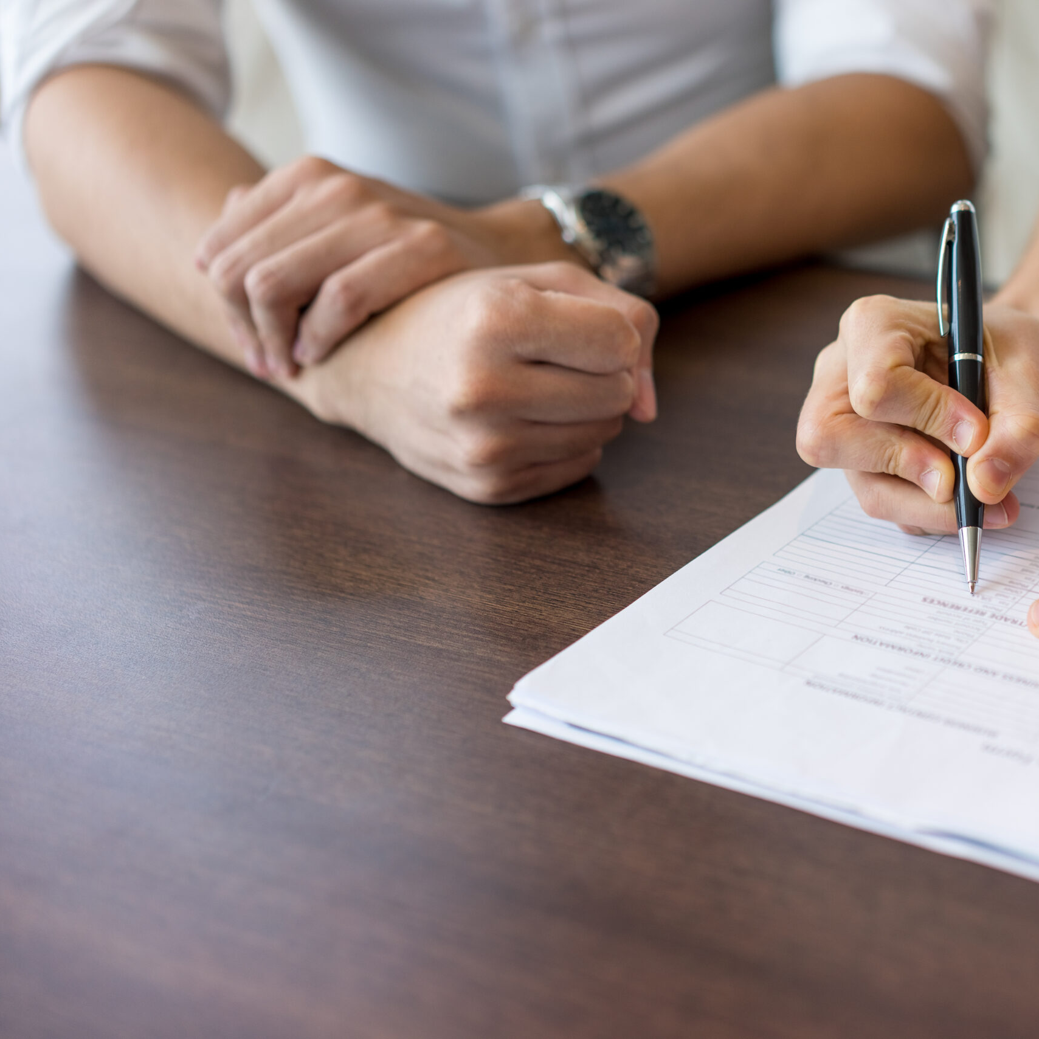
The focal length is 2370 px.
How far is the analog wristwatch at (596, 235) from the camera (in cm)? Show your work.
Edges: (537, 185), (648, 298)
Real size ≈ 6.4 cm
Apparent size = √((648 - 537)² + (298 - 185)²) = 158 px
Depth = focal length · real size / apparent size = 2370 · 6.4 / 158 = 96.0 cm
